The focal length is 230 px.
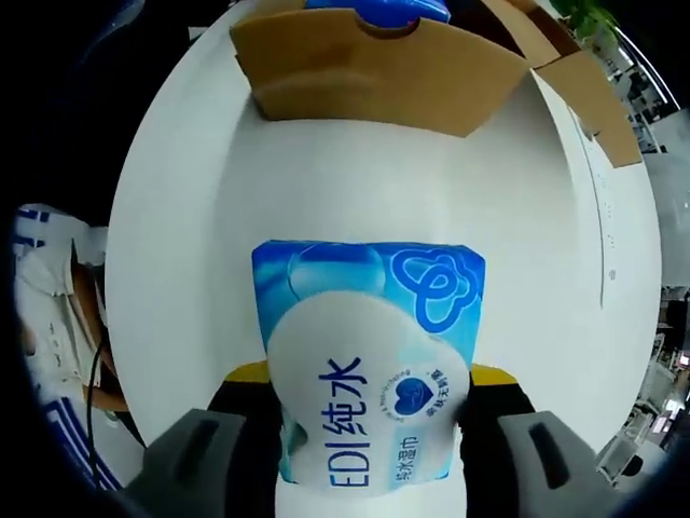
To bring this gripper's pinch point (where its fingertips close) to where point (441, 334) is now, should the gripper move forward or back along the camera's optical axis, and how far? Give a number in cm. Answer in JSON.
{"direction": "back", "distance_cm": 5.7}

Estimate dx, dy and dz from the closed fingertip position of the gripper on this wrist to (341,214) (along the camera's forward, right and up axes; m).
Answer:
(0.011, -0.023, 0.086)

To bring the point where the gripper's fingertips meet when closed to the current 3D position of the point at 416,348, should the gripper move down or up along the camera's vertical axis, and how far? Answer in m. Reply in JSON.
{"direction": "up", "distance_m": 0.028}

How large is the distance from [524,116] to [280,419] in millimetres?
308

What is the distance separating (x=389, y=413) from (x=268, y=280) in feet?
0.202

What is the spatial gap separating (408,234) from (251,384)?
0.120 metres

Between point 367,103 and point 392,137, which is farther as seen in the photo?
point 392,137

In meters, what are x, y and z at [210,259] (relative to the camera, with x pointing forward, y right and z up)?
(0.133, -0.105, 0.002)

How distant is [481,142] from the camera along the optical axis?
0.482 ft

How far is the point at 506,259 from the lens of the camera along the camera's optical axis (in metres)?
0.143

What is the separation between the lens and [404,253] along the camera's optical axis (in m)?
0.072

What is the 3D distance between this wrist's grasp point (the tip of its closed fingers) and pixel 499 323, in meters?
0.093

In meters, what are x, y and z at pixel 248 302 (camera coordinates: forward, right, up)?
(0.134, -0.073, -0.026)

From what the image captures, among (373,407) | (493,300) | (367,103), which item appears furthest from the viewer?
(493,300)

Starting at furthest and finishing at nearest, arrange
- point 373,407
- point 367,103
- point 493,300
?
point 493,300 → point 367,103 → point 373,407

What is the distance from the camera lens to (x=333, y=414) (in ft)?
0.213

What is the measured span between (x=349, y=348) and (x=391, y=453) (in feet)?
0.163

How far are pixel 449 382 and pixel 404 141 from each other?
0.149 m

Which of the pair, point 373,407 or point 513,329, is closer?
point 373,407

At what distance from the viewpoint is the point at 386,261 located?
7.1 cm

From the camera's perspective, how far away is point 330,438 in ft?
0.210

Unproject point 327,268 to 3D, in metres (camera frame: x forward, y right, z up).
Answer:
(0.070, -0.010, -0.002)

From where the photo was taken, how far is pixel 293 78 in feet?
0.311

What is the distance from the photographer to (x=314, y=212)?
13.8 cm

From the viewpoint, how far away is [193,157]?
0.444 ft

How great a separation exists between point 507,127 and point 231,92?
0.847ft

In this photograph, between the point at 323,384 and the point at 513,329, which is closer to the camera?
the point at 323,384
